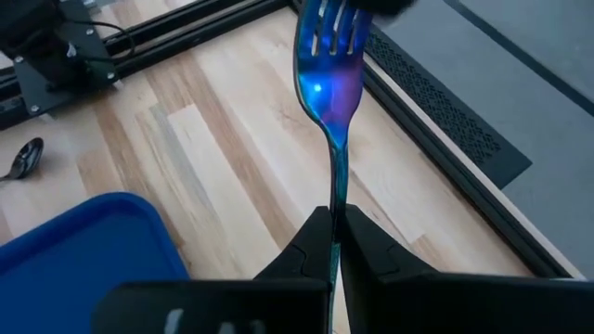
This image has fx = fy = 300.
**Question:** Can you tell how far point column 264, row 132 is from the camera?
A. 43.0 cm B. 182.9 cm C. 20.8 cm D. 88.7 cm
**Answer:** A

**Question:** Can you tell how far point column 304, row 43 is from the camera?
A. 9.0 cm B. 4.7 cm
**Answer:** A

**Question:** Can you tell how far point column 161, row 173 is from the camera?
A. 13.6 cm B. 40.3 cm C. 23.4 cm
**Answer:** B

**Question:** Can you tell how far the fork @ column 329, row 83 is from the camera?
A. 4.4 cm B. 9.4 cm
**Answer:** B

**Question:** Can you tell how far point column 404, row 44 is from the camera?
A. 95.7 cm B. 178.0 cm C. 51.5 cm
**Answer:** B

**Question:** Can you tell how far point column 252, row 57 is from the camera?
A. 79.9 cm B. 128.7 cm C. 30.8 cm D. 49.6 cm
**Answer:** D

